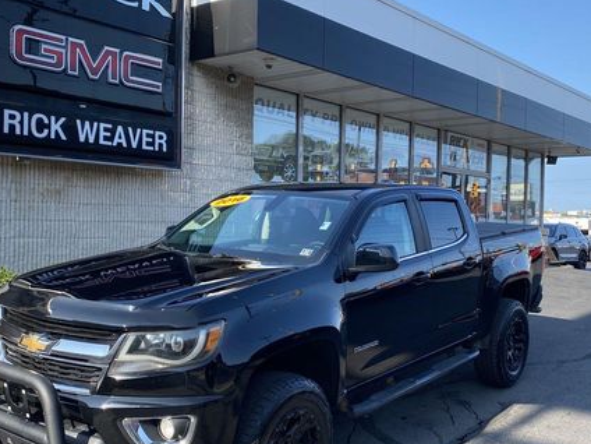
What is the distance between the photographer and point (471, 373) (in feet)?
21.8

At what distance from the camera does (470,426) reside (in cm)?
510

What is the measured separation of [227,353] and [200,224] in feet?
6.78

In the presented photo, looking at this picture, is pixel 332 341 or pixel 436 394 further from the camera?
pixel 436 394

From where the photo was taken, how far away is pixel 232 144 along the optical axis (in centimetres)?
1069

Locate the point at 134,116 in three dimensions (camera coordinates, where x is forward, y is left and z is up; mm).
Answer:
(8973, 2178, 1429)

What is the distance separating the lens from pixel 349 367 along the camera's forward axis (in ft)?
13.1

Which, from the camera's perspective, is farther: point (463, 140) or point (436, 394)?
point (463, 140)

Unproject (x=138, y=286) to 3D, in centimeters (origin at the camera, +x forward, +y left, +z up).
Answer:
(354, 84, -35)

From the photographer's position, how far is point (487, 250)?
5.87 metres

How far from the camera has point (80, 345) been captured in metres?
3.27

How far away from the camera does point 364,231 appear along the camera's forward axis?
4.41 metres

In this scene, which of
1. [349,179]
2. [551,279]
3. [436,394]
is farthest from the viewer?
[551,279]

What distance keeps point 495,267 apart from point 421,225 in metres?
1.29

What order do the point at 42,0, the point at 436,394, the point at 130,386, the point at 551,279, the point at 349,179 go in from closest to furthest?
1. the point at 130,386
2. the point at 436,394
3. the point at 42,0
4. the point at 349,179
5. the point at 551,279

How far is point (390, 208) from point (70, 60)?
517 cm

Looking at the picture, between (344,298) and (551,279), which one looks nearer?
(344,298)

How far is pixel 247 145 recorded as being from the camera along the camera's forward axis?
1090cm

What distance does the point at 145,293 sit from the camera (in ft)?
11.1

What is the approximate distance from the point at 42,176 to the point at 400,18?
706cm

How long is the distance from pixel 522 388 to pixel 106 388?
14.5ft

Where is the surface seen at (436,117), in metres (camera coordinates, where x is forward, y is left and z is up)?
(14.80, -3.28, 2.41)

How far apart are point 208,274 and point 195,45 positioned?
6.76 meters
